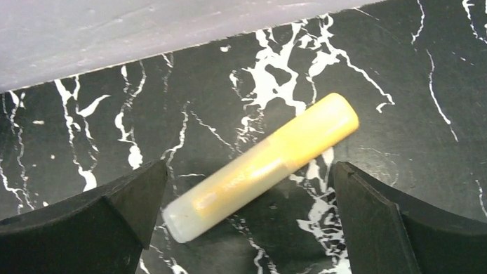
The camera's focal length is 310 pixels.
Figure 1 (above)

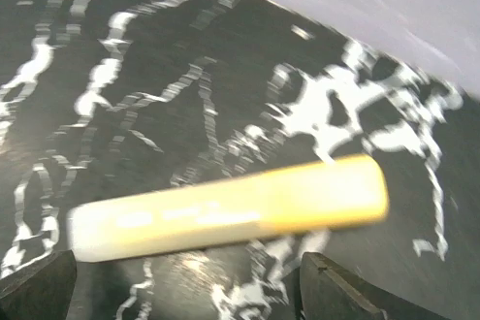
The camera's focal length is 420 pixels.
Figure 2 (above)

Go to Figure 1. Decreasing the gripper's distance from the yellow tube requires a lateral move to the right.
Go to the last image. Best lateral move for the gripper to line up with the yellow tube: right.
